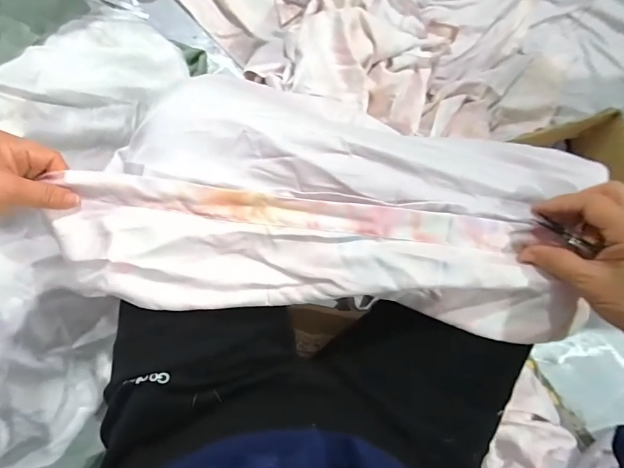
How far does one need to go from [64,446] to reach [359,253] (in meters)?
0.492

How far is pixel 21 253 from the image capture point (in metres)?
0.535

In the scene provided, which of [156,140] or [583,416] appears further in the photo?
[583,416]

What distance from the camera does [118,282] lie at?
362 millimetres

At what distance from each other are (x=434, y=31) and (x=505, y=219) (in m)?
0.586

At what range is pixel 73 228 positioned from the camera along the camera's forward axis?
365 millimetres

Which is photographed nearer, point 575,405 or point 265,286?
point 265,286

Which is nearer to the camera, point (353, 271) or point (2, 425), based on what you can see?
point (353, 271)

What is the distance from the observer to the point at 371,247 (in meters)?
0.369

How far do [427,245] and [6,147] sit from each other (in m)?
0.374

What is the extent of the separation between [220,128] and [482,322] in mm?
301

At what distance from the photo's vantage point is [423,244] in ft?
1.205

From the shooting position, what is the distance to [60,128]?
1.947 feet

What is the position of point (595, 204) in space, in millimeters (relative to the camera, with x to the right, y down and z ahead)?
(227, -24, 333)

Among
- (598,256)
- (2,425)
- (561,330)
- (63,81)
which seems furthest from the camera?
(63,81)

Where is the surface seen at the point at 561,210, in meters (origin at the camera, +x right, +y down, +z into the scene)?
(0.210, -0.020, 0.350)

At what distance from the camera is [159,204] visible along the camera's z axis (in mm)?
362

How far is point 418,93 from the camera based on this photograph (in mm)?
775

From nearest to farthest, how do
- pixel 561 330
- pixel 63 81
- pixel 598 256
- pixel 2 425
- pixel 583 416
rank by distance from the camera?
pixel 598 256 → pixel 561 330 → pixel 2 425 → pixel 63 81 → pixel 583 416

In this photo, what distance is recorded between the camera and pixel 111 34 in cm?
71.5

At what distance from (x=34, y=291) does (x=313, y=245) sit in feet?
1.336

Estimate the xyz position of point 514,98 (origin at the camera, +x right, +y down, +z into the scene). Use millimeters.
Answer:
(414, -278, 841)

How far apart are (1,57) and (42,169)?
0.379 m
